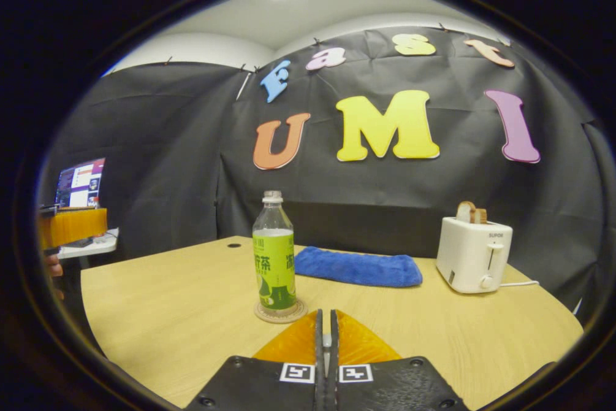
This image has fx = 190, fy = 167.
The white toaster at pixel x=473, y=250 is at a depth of 307mm.
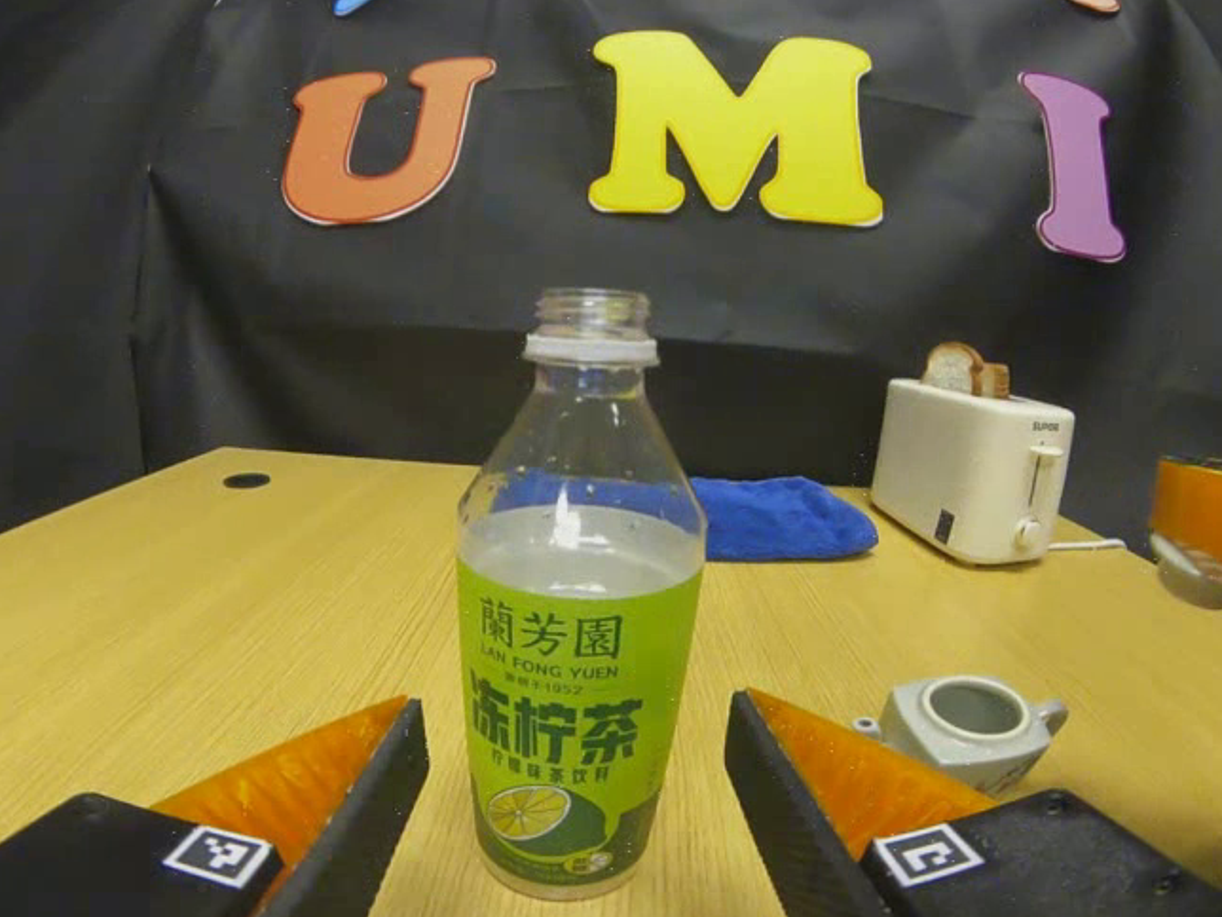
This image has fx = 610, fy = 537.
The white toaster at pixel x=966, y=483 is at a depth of 412mm.
